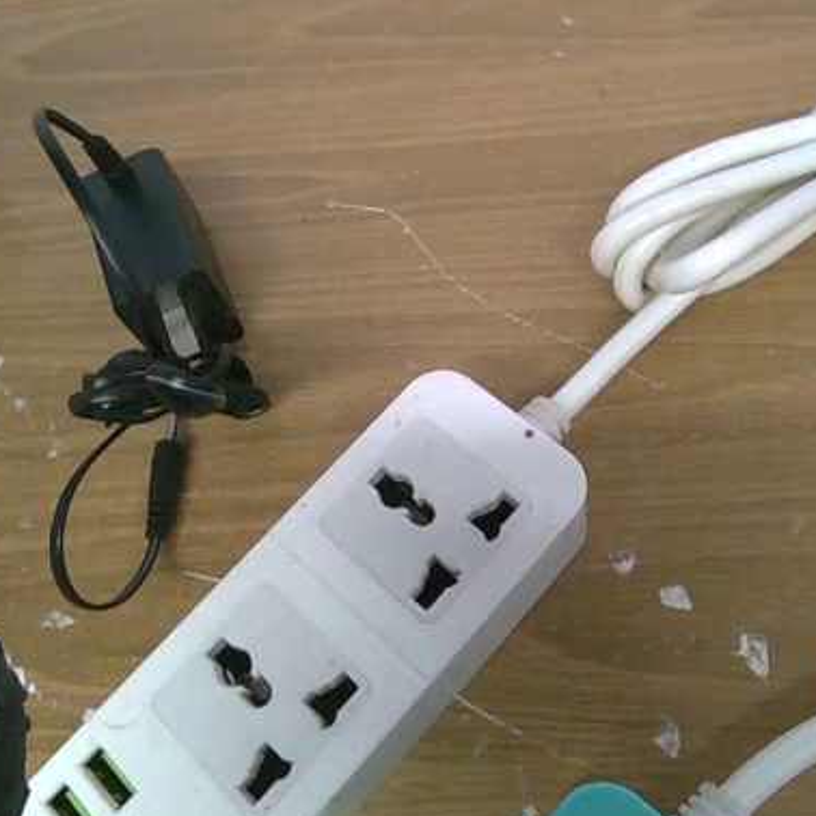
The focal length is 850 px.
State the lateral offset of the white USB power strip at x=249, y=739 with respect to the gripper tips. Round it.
3 centimetres to the left
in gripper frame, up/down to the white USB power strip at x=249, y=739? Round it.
6 centimetres down
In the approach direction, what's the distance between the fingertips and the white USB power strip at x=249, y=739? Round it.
~5 centimetres
